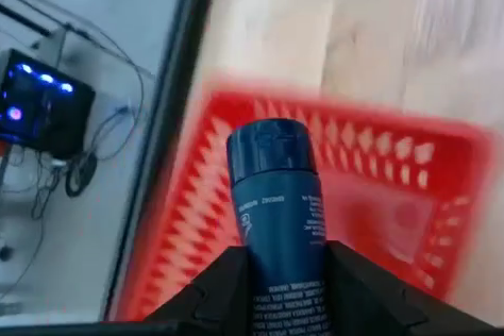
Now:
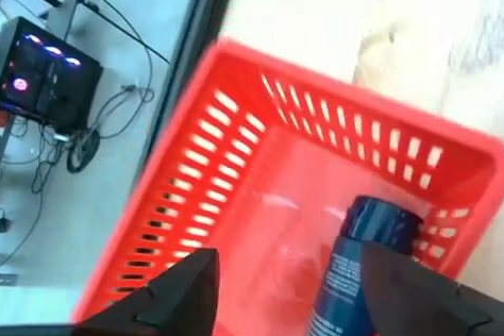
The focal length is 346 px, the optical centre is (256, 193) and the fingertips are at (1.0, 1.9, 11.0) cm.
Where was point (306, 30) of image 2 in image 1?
[278, 37]
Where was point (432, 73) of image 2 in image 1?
[391, 68]
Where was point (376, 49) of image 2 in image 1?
[342, 50]
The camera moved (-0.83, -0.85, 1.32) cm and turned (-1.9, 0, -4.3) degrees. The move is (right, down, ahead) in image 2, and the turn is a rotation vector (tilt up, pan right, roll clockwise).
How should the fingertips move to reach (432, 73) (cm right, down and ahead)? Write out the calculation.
Same point in image 1: (391, 68)
Lens distortion: small
Corrected for the turn = (391, 68) rotated by (1.9, 0, 4.3) degrees = (402, 66)
Shift in x = 402 - 432 = -30 px
Pixels from centre = 402 - 256 = 146 px
Depth = (focal length * move right - pixels from centre * move ahead) / shift = (346 * (-0.83) - 146 * 1.32) / (-30) = (-287.18 - 192.72) / (-30) = -479.9 / (-30) = 16.0 cm
Right of the camera = (x - centre x) * depth / focal length = (432 - 256) * 16.0 / 346 = 8.1 cm
Down from the camera = (y - centre y) * depth / focal length = (73 - 193) * 16.0 / 346 = -5.5 cm
From the fingertips = (right, down, depth) - fingertips = (8.1, -5.5, 16.0) - (1.0, 1.9, 11.0) = (7.1, -7.4, 5.0) cm
Between the fingers? no
